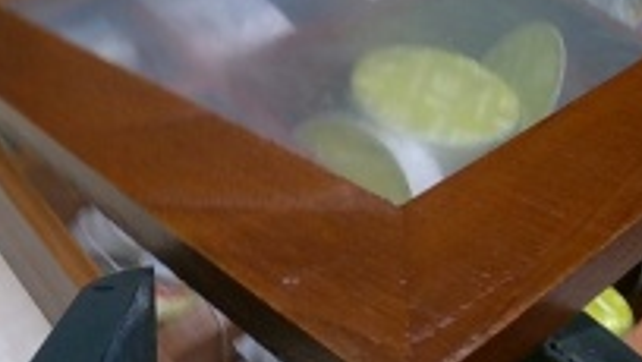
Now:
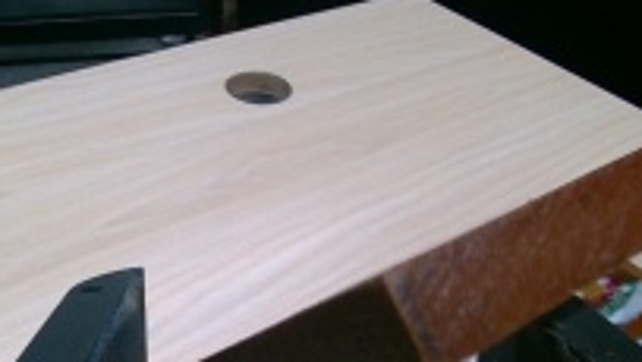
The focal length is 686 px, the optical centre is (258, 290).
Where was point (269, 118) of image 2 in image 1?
out of view
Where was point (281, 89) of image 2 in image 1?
out of view
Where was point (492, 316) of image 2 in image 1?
on the gripper
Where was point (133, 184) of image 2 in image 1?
out of view
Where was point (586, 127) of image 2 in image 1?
out of view
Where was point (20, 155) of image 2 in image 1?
out of view
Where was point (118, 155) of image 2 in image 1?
out of view
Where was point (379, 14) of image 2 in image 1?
out of view
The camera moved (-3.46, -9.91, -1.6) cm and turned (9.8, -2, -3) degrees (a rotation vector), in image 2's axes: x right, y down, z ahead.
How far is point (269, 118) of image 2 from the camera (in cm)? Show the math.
Match in image 1: out of view, so can't triangulate
Estimated depth ≈ 47.8 cm
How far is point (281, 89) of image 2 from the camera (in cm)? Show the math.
Match in image 1: out of view, so can't triangulate
Estimated depth ≈ 50.8 cm
